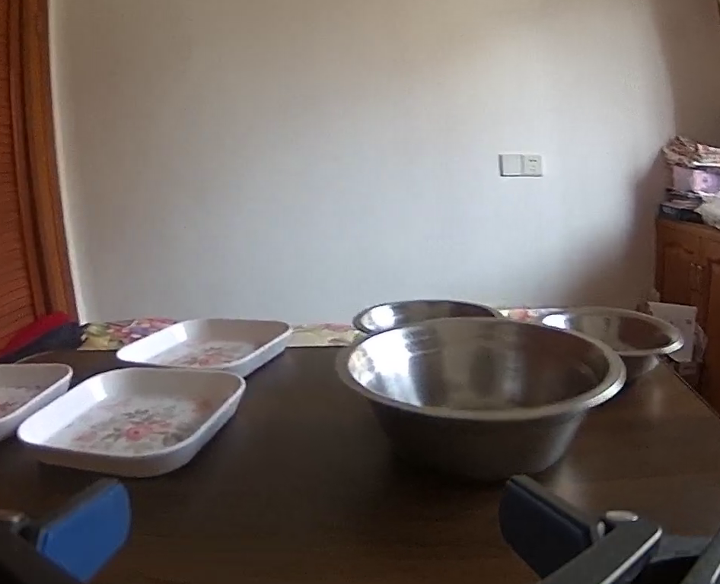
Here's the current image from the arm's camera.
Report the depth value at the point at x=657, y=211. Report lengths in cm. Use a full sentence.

Looking through the camera, the point at x=657, y=211 is about 206.9 centimetres away.

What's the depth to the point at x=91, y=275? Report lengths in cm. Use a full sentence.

Seen from the camera, the point at x=91, y=275 lies at a depth of 233.0 centimetres.

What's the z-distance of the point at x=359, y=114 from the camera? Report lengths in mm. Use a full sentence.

Measured from the camera, the point at x=359, y=114 is 2110 millimetres away.

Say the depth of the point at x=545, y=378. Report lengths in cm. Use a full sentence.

The range from the camera to the point at x=545, y=378 is 35.4 centimetres.

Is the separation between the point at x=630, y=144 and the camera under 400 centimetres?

Yes.

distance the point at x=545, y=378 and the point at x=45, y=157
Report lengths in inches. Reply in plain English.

Straight-line distance, the point at x=545, y=378 to the point at x=45, y=157: 91.8 inches.

